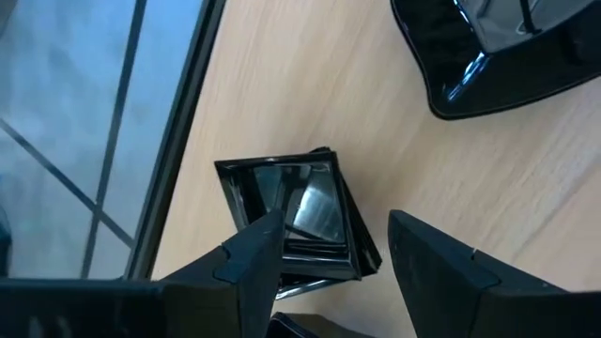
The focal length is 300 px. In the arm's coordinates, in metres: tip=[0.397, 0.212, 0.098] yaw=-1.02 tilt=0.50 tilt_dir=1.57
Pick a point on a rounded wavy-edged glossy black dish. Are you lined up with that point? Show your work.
Rounded wavy-edged glossy black dish: pixel (481, 83)
Spot straight below the gripper: (369, 197)
Error right in the picture ~ 0.047 m
Error up in the picture ~ 0.052 m
Picture right, in the arm's axes = (cos(yaw), sin(yaw)) = (cos(-1.02), sin(-1.02)) = (0.523, -0.852)
Picture up, in the arm's axes = (-sin(yaw), cos(yaw)) = (0.852, 0.523)
Move = error right * picture right + error up * picture up = 0.047 * (0.523, -0.852) + 0.052 * (0.852, 0.523) = (0.069, -0.013) m
Goal = tip + move = (0.397, 0.212) + (0.069, -0.013) = (0.466, 0.199) m
Length of the move = sqrt(0.069**2 + (-0.013)**2) = 0.070 m
Lined up (within 0.02 m)? 0.070 >= 0.02, so no
